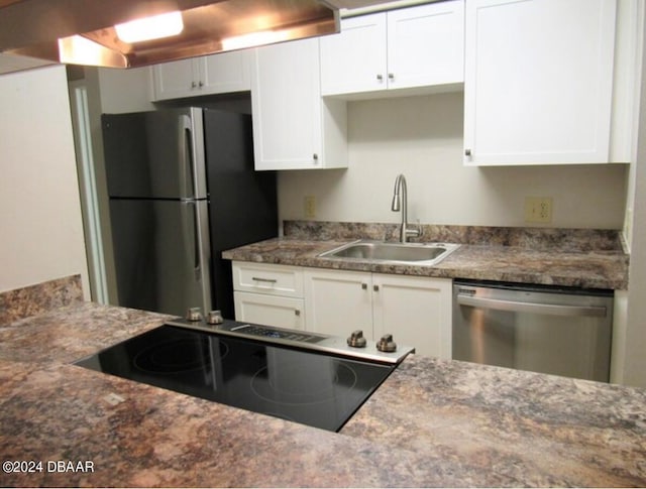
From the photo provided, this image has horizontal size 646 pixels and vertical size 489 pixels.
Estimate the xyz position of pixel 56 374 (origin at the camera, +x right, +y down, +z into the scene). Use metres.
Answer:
(-0.60, 0.29, 1.11)

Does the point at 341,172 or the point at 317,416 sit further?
the point at 341,172

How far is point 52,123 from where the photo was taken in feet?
5.51

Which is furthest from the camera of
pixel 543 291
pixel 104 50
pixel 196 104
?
pixel 196 104

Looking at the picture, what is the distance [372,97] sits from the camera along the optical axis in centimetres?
281

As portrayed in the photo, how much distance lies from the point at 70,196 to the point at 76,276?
29 cm

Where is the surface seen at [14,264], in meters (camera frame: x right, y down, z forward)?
(-0.99, 0.06, 1.59)

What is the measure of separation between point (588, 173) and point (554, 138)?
42 cm

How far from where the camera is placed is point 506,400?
0.95 m

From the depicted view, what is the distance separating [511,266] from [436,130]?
0.96m

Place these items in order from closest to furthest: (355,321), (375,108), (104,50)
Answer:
(104,50) → (355,321) → (375,108)

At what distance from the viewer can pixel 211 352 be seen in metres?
1.31

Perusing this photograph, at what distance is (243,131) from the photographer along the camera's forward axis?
2.94m

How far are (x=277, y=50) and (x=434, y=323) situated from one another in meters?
1.69

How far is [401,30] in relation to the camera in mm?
2432

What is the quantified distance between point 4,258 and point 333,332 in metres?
1.48

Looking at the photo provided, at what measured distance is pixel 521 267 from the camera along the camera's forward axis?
214 cm

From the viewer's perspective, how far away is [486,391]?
99 centimetres

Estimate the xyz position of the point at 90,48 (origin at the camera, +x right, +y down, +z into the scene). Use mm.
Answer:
(-567, -478, 1210)

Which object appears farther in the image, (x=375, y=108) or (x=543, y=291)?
(x=375, y=108)

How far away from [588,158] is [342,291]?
4.09ft

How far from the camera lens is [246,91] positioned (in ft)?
9.59
